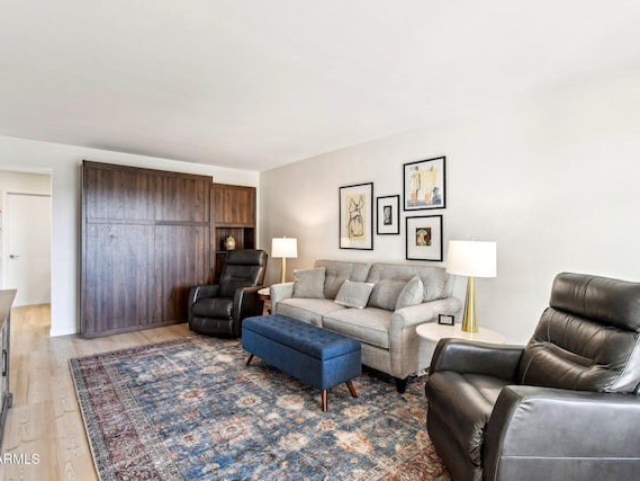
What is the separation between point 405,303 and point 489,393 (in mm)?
1332

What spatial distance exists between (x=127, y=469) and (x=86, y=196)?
341 cm

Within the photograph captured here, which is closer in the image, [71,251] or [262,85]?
[262,85]

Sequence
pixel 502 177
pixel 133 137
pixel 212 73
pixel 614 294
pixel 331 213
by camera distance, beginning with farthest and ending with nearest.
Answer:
pixel 331 213, pixel 133 137, pixel 502 177, pixel 212 73, pixel 614 294

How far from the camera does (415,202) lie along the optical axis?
145 inches

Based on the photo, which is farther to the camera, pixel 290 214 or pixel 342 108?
pixel 290 214

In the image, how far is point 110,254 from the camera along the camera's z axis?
4.32 m

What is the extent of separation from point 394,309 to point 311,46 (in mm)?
2354

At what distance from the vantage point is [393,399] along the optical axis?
2650mm

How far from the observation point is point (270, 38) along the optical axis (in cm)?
201

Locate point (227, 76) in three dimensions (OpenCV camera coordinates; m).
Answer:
(-0.67, -1.18, 2.48)

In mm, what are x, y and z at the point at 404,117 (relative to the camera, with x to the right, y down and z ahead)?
(822, -1196, 3358)

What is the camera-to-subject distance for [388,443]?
2.08 meters

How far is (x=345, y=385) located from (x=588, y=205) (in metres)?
2.32

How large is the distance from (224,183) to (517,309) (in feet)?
14.8

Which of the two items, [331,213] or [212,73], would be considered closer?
[212,73]

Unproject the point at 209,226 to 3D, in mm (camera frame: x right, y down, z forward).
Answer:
(-1650, -203, 5136)

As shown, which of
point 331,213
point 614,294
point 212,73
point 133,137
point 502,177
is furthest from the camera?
point 331,213

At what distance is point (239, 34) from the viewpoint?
1.97 metres

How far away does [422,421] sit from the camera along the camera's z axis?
233 centimetres

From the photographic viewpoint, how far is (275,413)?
7.86 ft

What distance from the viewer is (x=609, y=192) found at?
2.45m

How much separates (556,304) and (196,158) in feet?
15.2
